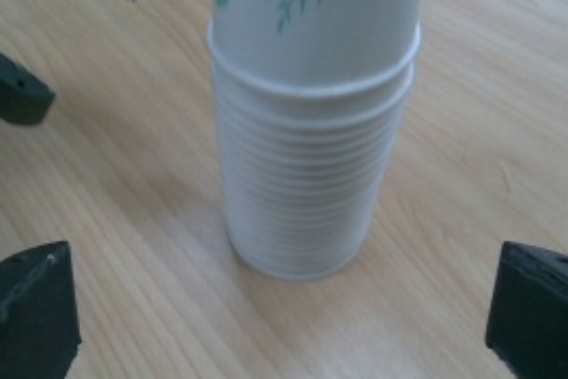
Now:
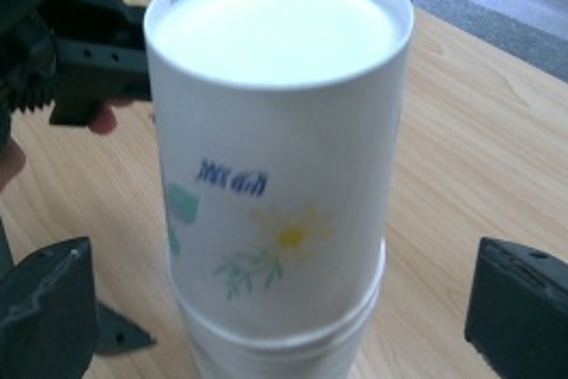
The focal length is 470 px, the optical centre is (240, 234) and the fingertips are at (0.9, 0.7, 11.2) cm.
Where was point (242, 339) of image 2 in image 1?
[287, 87]
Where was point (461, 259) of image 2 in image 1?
[475, 132]
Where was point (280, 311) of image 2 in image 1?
[329, 47]
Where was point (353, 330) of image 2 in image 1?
[391, 102]
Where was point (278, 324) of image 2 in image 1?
[326, 64]
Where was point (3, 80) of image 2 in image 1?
out of view
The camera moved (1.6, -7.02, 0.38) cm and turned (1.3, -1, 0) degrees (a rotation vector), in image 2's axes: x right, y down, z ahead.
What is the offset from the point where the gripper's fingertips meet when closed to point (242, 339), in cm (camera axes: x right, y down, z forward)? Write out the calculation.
In image 1: (287, 87)
Lens distortion: small
With the camera's turn undone = (287, 87) rotated by (-1.3, 1, 0) degrees = (295, 98)
Shift in y = 98 - 339 = -241 px
Pixels from centre = 98 - 234 = -136 px
Depth = (focal length × move down - pixels from centre × move ahead) / shift = (470 × (-7.02) - (-136) × 0.38) / (-241) = (-3299.4 - (-51.68)) / (-241) = -3247.72 / (-241) = 13.5 cm
Right of the camera = (x - centre x) × depth / focal length = (242 - 240) × 13.5 / 470 = 0.1 cm
Down from the camera = (y - centre y) × depth / focal length = (339 - 234) × 13.5 / 470 = 3.0 cm
Offset = (right, down, depth) - fingertips = (0.1, 3.0, 13.5) - (0.9, 0.7, 11.2) = (-0.8, 2.3, 2.3) cm
Between the fingers? no
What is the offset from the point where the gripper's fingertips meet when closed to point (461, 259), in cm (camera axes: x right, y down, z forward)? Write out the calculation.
In image 1: (475, 132)
Lens distortion: small
With the camera's turn undone = (475, 132) rotated by (-1.3, 1, 0) degrees = (484, 142)
Shift in y = 142 - 259 = -117 px
Pixels from centre = 142 - 234 = -92 px
Depth = (focal length × move down - pixels from centre × move ahead) / shift = (470 × (-7.02) - (-92) × 0.38) / (-117) = (-3299.4 - (-34.96)) / (-117) = -3264.44 / (-117) = 27.9 cm
Right of the camera = (x - centre x) × depth / focal length = (461 - 240) × 27.9 / 470 = 13.1 cm
Down from the camera = (y - centre y) × depth / focal length = (259 - 234) × 27.9 / 470 = 1.5 cm
Offset = (right, down, depth) - fingertips = (13.1, 1.5, 27.9) - (0.9, 0.7, 11.2) = (12.2, 0.8, 16.7) cm
Between the fingers? no
